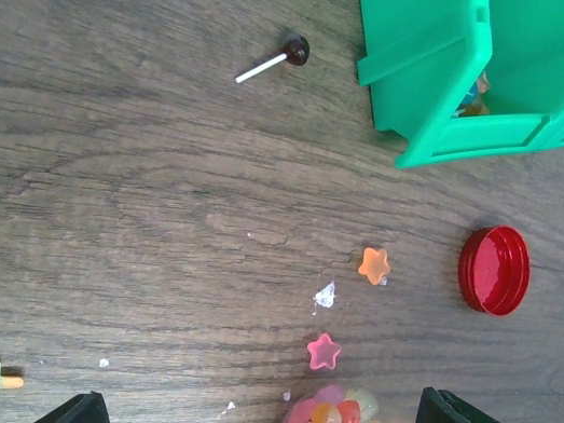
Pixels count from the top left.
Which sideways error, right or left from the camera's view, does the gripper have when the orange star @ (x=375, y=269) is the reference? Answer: left
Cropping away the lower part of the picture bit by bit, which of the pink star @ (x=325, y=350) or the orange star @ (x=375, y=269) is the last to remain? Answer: the orange star
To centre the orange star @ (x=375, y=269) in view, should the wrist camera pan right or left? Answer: right
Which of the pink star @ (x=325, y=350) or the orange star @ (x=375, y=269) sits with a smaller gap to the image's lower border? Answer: the pink star
